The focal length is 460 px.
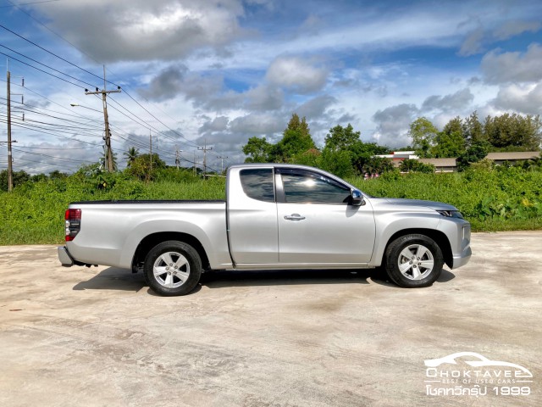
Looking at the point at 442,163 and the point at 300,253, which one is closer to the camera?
the point at 300,253

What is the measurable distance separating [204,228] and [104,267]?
3315mm

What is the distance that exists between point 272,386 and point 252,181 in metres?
3.39

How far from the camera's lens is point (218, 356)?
4.09 m

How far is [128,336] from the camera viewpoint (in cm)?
467

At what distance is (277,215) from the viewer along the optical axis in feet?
20.3

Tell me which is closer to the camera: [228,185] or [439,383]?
[439,383]

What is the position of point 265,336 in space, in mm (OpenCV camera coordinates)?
(-55, 1330, 4598)

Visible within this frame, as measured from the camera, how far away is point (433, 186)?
16.3 metres

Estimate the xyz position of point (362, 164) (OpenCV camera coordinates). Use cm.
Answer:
(1375, -582, 6919)

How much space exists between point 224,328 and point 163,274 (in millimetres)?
1699

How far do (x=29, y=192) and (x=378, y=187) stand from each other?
14.4 m

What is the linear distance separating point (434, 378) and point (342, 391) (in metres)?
0.76

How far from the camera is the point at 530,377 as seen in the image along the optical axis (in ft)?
11.6

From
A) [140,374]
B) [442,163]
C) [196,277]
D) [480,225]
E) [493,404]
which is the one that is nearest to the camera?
[493,404]

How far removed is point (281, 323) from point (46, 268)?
218 inches

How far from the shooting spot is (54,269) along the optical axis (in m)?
8.41

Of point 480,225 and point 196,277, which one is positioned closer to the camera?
point 196,277

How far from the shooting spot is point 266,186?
20.9 ft

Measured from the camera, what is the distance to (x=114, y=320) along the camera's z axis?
17.1 ft

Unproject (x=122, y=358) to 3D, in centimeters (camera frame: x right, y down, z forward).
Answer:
(-133, 138, 409)

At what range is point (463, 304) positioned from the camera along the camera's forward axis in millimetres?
5570

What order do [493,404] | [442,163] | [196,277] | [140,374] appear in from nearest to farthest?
1. [493,404]
2. [140,374]
3. [196,277]
4. [442,163]
